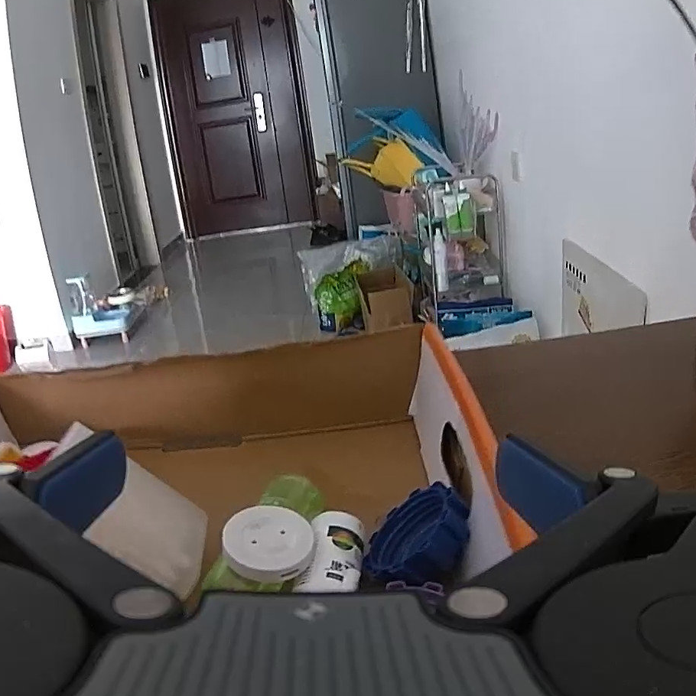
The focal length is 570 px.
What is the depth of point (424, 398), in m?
0.345
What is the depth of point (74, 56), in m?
2.922
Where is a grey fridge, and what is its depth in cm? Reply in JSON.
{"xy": [359, 30], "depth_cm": 259.4}
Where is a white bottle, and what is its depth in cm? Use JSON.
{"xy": [333, 570], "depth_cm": 22.0}
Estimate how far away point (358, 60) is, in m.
2.654
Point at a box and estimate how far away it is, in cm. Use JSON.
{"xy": [385, 290], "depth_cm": 232.0}
